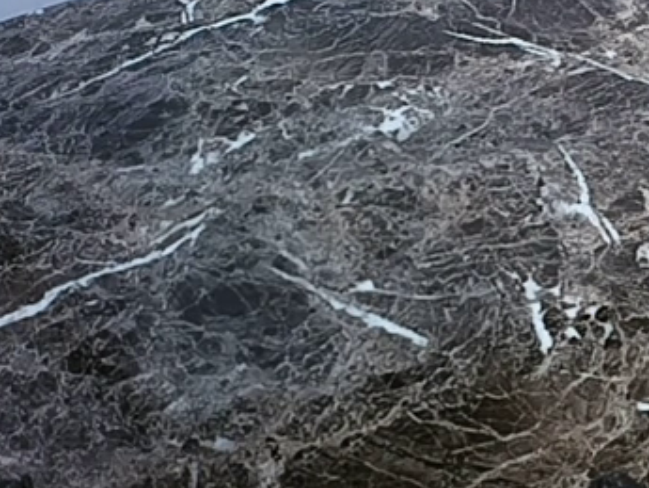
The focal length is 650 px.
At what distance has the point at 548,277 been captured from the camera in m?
0.297

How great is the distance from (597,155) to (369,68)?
6.02 inches

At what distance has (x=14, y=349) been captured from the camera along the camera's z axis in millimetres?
301

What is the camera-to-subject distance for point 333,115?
37.7 cm

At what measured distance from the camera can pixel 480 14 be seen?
1.394 feet

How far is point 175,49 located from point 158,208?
0.146 m

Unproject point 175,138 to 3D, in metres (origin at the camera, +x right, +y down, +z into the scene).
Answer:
(-0.090, -0.063, 0.380)

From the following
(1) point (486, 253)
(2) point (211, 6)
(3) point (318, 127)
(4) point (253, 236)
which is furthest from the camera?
(2) point (211, 6)

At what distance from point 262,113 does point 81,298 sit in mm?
154

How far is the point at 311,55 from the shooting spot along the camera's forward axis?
0.413 metres

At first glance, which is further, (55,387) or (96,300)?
(96,300)

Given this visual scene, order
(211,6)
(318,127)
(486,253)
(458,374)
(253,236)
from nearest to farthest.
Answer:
(458,374)
(486,253)
(253,236)
(318,127)
(211,6)

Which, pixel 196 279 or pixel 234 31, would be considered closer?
pixel 196 279

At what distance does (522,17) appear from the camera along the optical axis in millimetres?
418

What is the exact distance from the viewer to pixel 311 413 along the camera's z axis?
0.271 metres

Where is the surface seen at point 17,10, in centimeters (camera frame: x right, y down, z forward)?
(-28.5, -21.2, 52.4)

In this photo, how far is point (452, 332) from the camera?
0.940 feet

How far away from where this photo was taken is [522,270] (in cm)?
30.2

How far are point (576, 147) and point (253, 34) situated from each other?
0.763ft

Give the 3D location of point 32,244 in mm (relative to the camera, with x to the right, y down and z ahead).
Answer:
(-165, 2, 342)

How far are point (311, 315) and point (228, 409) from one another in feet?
0.192

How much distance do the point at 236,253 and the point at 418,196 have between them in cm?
9.9

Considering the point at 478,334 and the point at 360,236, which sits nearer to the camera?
the point at 478,334
